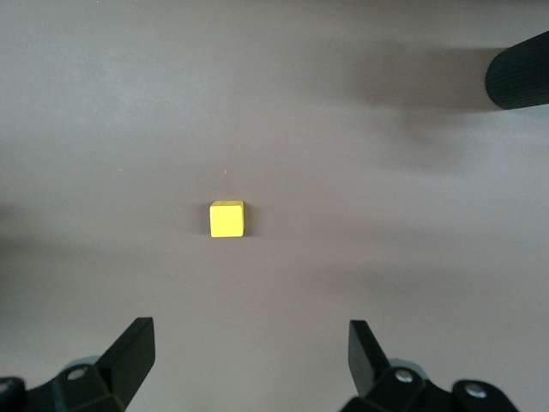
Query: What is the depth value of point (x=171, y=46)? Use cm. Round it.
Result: 51cm
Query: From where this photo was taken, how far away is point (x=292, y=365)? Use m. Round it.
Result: 0.62m
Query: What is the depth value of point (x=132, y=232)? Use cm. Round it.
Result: 57cm
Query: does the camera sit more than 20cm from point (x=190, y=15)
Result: yes
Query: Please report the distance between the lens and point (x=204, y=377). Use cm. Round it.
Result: 62cm
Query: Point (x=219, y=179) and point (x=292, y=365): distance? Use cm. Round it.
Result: 37cm
